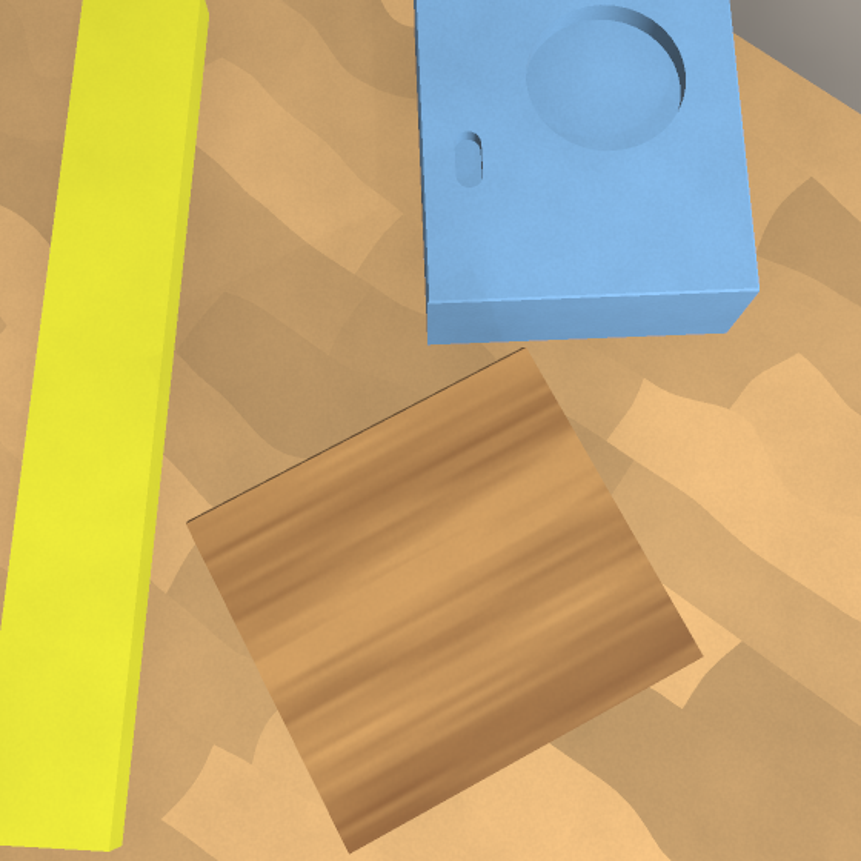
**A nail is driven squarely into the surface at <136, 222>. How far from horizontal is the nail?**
90 deg.

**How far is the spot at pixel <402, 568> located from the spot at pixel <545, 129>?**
11 centimetres.

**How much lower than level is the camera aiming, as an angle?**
77 deg.

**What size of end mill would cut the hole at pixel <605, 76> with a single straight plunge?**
4 centimetres.

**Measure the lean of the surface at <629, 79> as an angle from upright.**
90 deg.

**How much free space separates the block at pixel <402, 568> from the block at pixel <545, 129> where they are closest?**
2 centimetres.

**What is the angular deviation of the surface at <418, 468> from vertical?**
90 deg.

